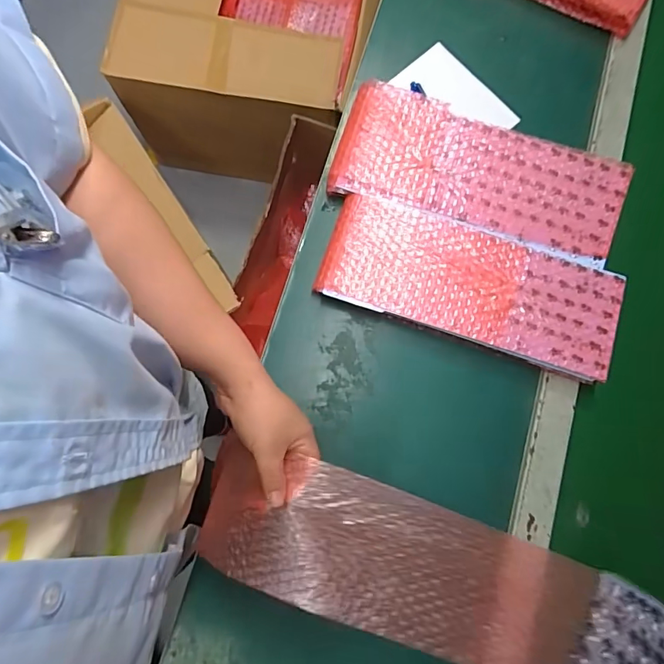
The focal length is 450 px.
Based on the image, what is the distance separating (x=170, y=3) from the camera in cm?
102.0

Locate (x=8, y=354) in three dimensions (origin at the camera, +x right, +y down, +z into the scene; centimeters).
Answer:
(-11.6, 0.8, 16.1)

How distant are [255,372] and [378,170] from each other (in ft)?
0.881

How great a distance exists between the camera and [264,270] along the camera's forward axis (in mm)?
1049

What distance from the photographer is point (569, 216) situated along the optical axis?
19.70 inches

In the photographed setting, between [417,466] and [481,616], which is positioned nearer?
[481,616]

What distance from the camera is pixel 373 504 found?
1.347 feet

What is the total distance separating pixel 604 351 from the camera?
47.6 cm

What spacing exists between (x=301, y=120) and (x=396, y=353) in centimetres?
58.3

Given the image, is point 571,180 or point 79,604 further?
point 571,180

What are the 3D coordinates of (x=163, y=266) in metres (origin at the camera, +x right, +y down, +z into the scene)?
(-0.126, -0.050, 0.337)

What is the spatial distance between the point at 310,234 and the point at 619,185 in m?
0.352

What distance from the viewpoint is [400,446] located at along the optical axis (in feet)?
1.774

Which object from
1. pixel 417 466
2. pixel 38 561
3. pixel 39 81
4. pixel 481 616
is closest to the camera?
pixel 38 561

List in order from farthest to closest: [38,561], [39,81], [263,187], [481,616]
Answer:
[263,187] → [481,616] → [39,81] → [38,561]

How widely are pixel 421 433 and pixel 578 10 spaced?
1.891 ft

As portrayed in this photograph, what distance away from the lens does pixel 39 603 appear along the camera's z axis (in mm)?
166

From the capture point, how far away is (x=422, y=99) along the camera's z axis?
50.4 cm

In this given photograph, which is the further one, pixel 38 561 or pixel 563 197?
pixel 563 197

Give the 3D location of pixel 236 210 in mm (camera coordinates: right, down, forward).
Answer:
(-297, -377, 1392)

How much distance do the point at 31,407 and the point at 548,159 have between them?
53.4 centimetres

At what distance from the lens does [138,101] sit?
3.434ft

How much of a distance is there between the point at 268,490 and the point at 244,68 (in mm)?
1031
